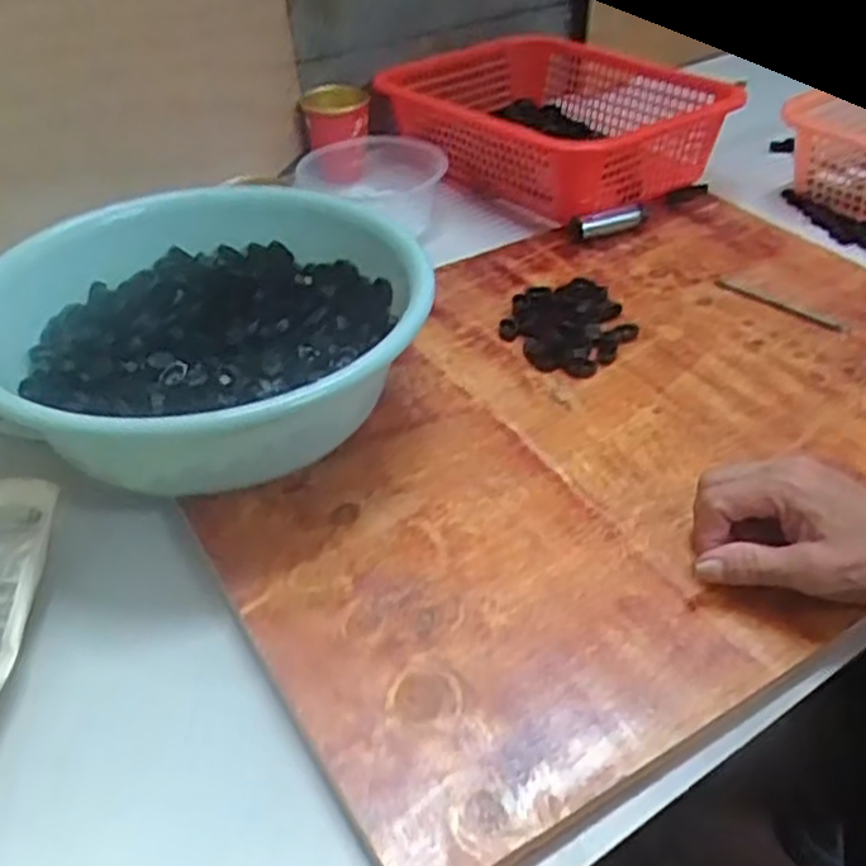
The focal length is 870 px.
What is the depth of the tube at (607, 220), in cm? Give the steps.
Endpoints: (578, 231), (645, 214)
Actual size ≈ 6.7 cm
Size in pixels = √((645 - 578)² + (231 - 214)²) = 69 px
Distance from the camera = focal length × actual size / size in pixels = 870 × 6.7 / 69 = 84.5 cm
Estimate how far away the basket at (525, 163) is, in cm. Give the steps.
Endpoints: (373, 83), (707, 168)
Actual size ≈ 37.8 cm
Size in pixels = √((707 - 373)² + (168 - 83)²) = 345 px
Distance from the camera = focal length × actual size / size in pixels = 870 × 37.8 / 345 = 95.3 cm
